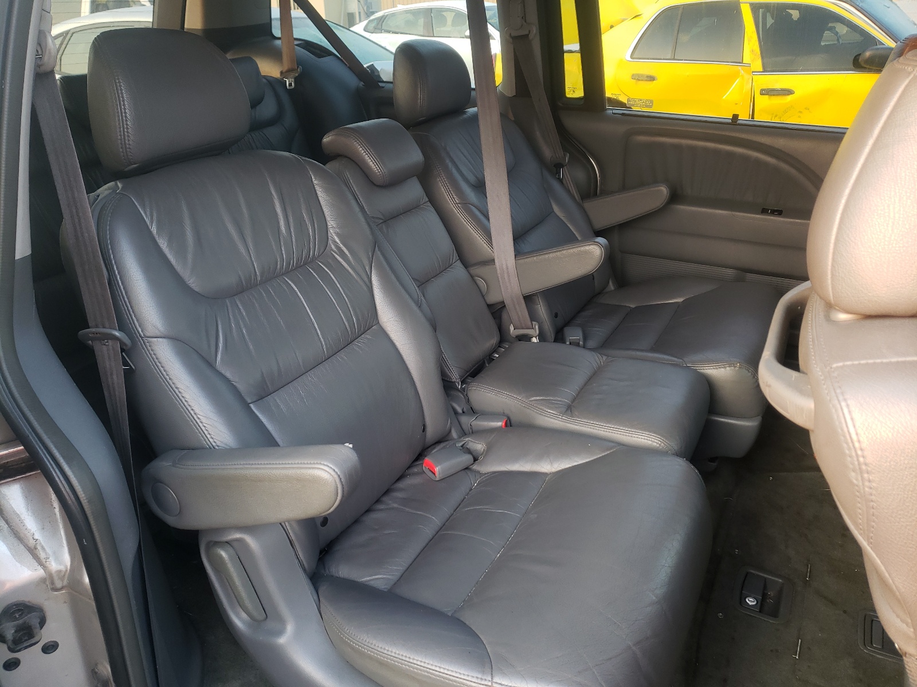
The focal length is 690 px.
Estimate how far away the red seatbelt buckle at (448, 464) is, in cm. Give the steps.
Edge pixels: (424, 471), (468, 451)
Physical span ≈ 8.4 cm
Span in the image = √((468 − 424)² + (471 − 451)²) = 48 px
Distance from the camera = focal length × physical span / span in the image = 690 × 8.4 / 48 = 120.8 cm
